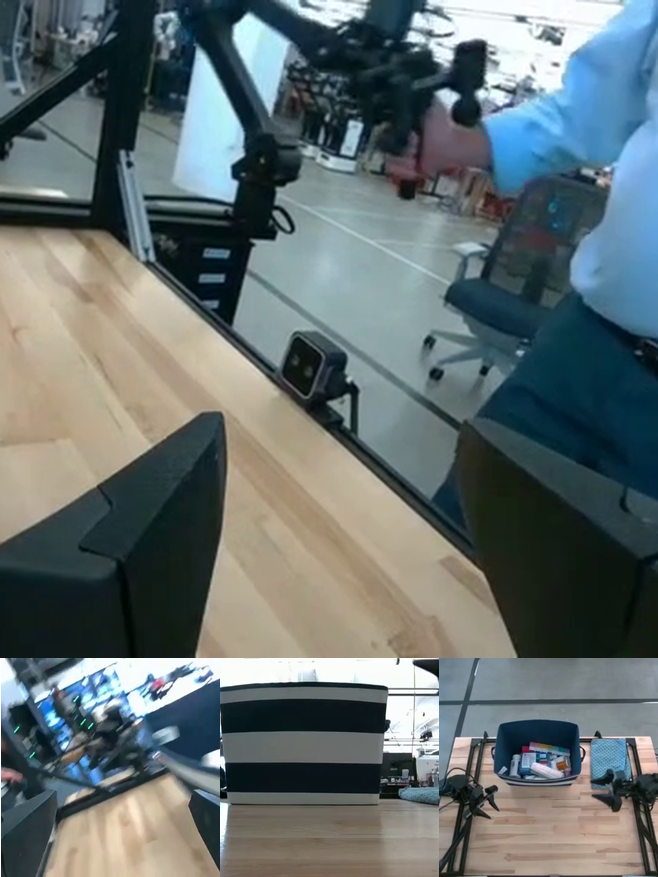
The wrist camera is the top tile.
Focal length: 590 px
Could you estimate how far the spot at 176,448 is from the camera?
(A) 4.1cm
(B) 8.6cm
(B)
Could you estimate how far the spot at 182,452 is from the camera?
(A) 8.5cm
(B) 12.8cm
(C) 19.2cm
(A)
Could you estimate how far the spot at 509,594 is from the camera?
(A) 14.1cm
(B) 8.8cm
(B)
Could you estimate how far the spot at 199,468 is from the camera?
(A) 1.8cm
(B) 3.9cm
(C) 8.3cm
(C)
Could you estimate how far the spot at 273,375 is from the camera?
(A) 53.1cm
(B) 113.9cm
(A)
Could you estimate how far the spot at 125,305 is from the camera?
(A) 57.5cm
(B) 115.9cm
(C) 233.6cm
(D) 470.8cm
(A)
